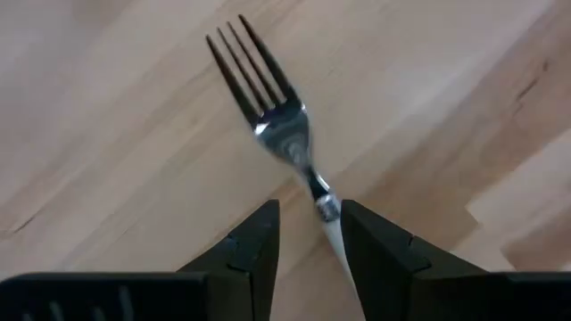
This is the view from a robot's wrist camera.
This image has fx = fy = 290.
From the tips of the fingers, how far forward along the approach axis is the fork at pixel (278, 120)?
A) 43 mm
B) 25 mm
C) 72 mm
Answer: B
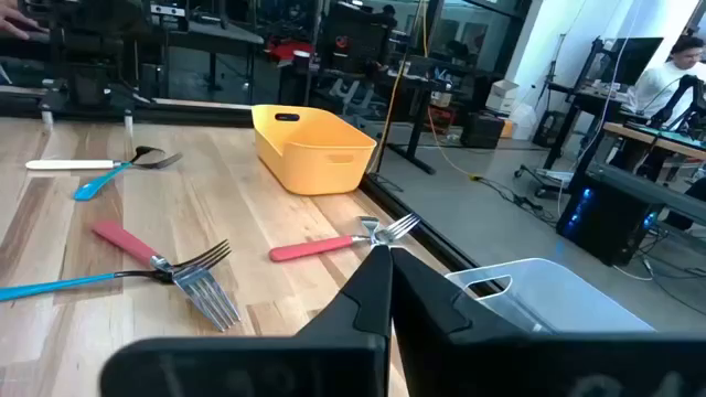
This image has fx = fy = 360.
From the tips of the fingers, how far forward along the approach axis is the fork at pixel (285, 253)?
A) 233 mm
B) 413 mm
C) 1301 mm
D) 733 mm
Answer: A
